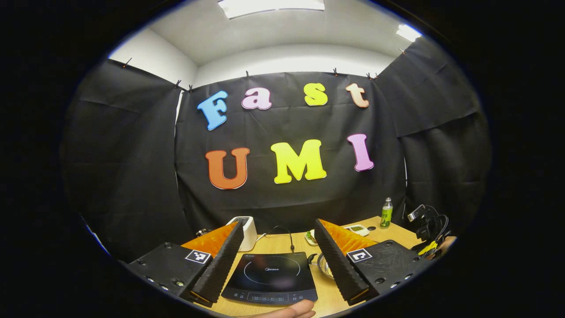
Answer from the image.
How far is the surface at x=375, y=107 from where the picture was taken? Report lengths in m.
0.975 metres.
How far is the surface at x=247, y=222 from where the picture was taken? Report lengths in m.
0.632 metres.
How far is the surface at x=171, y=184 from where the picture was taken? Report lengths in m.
0.749 metres.
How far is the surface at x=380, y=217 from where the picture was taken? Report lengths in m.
0.687 metres.
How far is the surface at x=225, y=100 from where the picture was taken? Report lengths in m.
0.982 metres.
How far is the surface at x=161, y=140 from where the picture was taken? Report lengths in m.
0.726 metres.
